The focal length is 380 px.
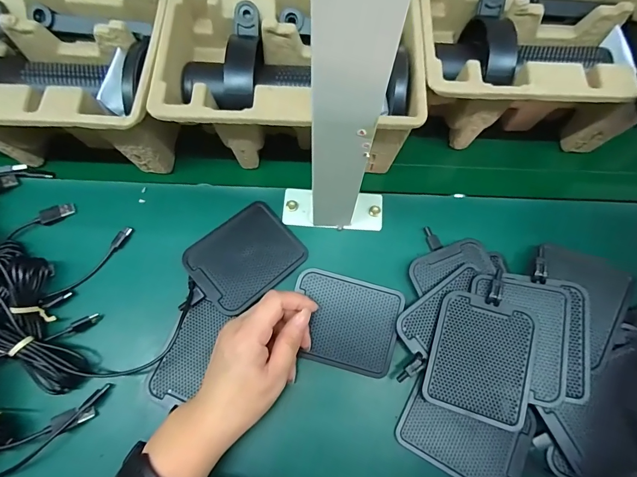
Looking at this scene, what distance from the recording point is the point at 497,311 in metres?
0.327

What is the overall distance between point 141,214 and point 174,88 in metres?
0.134

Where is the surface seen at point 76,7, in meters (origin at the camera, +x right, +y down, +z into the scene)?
(-0.227, -0.216, 0.351)

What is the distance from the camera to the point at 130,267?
383 mm

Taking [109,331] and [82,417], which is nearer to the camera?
[82,417]

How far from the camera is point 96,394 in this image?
1.059 ft

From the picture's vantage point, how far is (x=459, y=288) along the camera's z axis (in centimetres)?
34.3

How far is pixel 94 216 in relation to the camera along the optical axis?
38.6cm

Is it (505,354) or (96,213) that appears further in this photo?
(96,213)

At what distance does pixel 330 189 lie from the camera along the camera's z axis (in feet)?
0.980

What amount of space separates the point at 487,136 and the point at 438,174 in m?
0.068

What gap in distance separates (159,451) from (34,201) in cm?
28.3

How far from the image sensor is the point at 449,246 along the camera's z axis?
0.361 m

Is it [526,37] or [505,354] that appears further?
[526,37]

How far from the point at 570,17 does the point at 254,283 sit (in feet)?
1.316

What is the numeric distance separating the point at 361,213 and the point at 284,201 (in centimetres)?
7.9

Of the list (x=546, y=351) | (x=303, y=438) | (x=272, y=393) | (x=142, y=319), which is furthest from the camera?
(x=142, y=319)

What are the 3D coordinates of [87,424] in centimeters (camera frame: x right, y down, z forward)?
(-19.8, 16.0, 32.2)

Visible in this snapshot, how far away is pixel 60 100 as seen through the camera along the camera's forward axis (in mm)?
299

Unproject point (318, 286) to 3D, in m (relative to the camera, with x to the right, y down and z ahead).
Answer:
(0.000, 0.044, 0.344)

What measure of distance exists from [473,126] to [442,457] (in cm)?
30.2

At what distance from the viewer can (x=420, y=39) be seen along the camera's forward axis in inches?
12.83

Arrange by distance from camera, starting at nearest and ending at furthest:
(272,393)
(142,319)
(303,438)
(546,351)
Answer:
(272,393) → (546,351) → (303,438) → (142,319)
